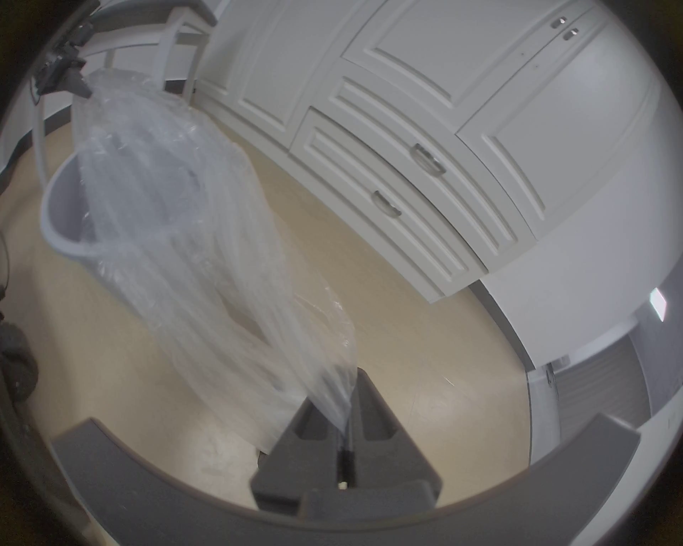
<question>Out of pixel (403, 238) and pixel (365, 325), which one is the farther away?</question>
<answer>Pixel (403, 238)</answer>
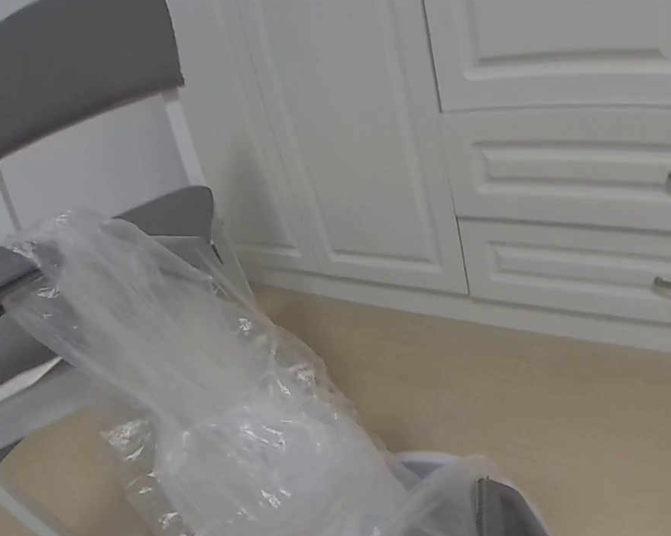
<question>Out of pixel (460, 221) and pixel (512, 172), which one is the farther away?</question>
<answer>Pixel (460, 221)</answer>
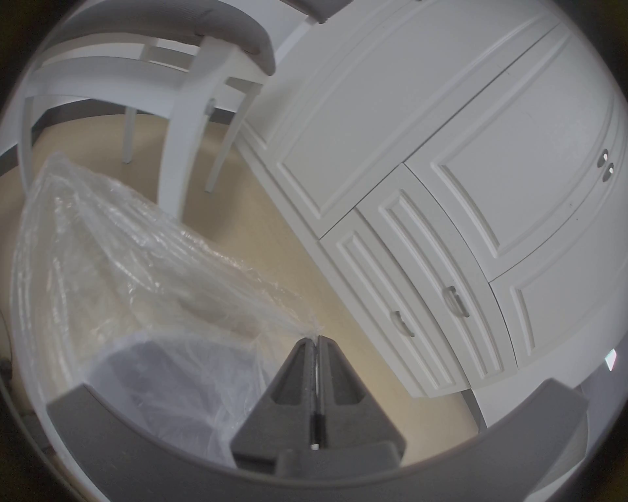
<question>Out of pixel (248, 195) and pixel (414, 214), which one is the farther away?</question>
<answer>Pixel (248, 195)</answer>
